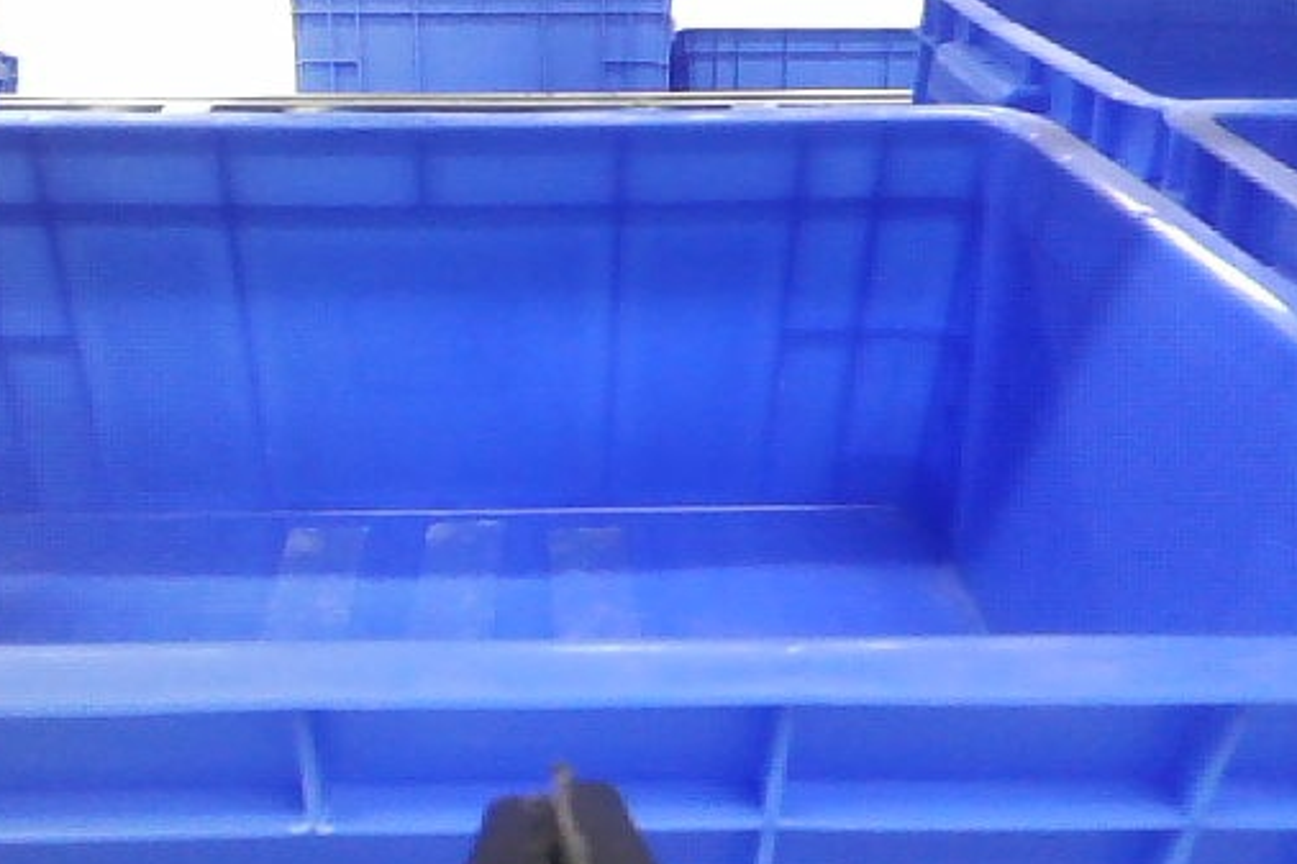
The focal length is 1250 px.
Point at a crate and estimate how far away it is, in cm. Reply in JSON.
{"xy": [365, 37], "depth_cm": 115.7}
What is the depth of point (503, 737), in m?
0.176
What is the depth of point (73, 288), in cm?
44.1
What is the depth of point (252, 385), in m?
0.459
